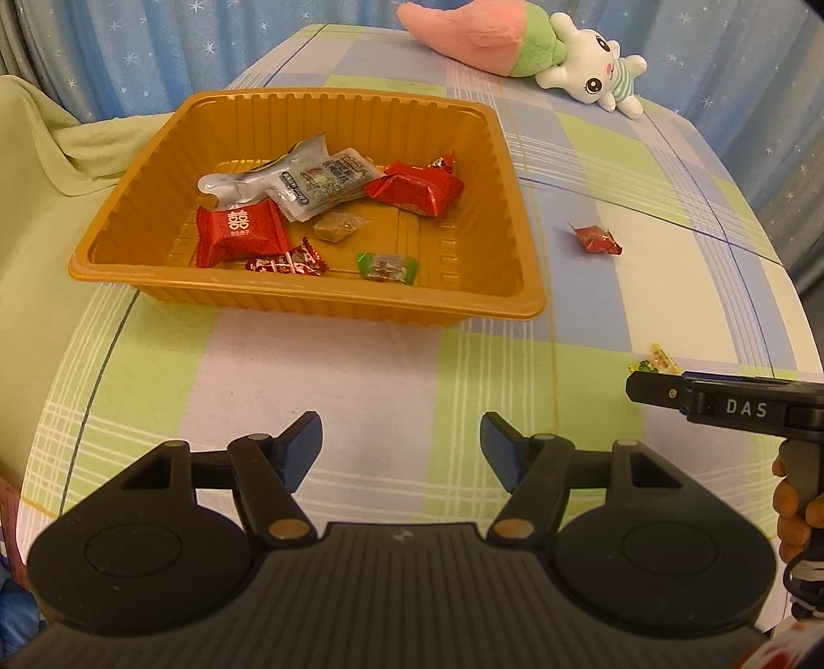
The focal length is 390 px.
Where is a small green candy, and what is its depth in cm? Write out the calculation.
Pixel: (387, 266)
Opposite edges: (357, 265), (416, 271)
Span in the image = sqrt((416 - 357)^2 + (271 - 265)^2) = 59 px
Physical span: about 4.0 cm
Distance = focal length * physical span / span in the image = 390 * 4.0 / 59 = 26.4 cm
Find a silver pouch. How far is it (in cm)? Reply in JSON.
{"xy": [289, 177], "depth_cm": 25.8}
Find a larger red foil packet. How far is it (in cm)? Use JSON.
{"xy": [416, 187], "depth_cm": 27.3}
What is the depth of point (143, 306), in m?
0.230
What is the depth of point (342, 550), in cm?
5.5
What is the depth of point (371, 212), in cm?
29.1
